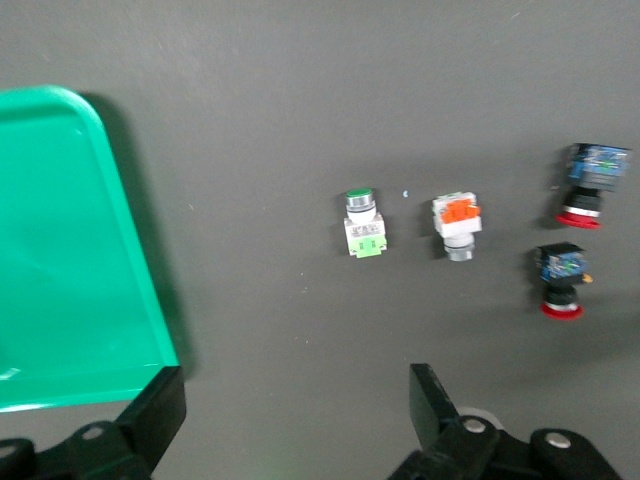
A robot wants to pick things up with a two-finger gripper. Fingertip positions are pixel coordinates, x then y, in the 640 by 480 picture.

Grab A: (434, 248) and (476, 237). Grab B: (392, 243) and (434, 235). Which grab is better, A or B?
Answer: A

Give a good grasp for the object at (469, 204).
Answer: [[425, 231], [482, 218]]

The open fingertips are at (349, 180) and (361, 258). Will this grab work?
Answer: Yes

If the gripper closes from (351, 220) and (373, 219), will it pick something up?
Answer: No

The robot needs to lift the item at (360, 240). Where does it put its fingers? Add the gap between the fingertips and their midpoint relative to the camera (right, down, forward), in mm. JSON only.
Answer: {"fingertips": [[334, 224], [391, 215]], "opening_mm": 57, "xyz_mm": [39, -24, 386]}

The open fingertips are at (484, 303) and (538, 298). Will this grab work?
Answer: No

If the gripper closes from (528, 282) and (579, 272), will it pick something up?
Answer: Yes

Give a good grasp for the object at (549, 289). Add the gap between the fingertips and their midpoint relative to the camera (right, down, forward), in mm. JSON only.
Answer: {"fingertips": [[522, 294], [592, 257]], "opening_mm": 79, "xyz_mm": [249, 34, 410]}

